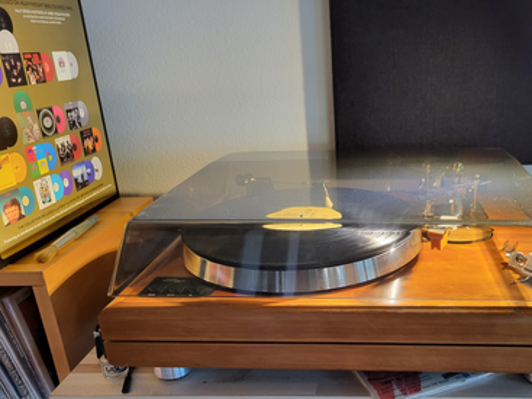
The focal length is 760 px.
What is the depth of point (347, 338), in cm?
85.0
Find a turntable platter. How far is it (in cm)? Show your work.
Position in the image: (294, 256)
Edge pixels: (184, 258), (419, 250)
Size in pixels = √((419 − 184)² + (258 − 250)²) = 235 px
Real size ≈ 27.2 cm
Depth = focal length × real size ÷ size in pixels = 760 × 27.2 ÷ 235 = 88.0 cm
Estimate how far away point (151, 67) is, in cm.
124.5
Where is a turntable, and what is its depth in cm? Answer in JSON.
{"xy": [357, 270], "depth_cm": 88.7}
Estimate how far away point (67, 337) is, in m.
1.030
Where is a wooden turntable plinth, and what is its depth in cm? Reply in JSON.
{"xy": [374, 322], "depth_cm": 84.1}
